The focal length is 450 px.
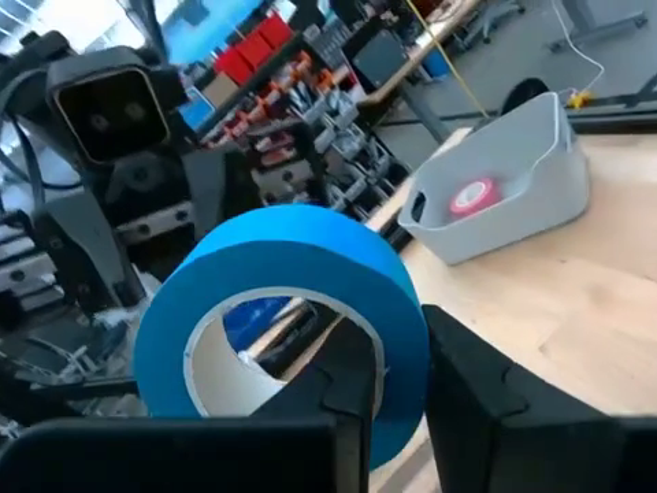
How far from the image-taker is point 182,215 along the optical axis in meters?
0.241

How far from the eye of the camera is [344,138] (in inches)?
89.65

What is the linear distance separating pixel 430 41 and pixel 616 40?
4.062 feet

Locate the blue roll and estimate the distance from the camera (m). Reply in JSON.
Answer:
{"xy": [398, 329], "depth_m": 0.086}

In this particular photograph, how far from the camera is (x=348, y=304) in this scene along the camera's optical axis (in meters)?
0.085

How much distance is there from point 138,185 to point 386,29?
7.433 feet

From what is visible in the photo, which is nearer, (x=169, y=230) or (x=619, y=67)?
(x=169, y=230)

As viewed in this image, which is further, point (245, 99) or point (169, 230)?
point (245, 99)

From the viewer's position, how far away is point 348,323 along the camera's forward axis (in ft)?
0.301

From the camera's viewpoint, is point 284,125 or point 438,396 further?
point 284,125

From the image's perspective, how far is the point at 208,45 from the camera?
3.301 meters

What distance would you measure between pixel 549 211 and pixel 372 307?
40.4cm

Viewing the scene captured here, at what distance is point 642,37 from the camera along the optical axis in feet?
7.664

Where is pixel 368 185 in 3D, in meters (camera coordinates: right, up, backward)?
(0.216, 0.320, -2.330)

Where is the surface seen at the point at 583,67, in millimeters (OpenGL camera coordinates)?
(1543, 1079, -2583)

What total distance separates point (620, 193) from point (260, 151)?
35.5 cm

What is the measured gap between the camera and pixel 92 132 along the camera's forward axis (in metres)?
0.230

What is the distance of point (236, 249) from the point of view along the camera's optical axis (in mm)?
84
